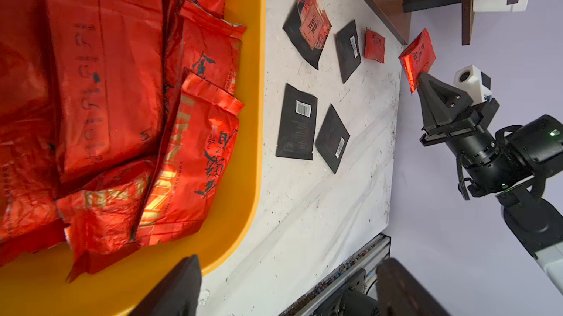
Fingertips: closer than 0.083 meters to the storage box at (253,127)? no
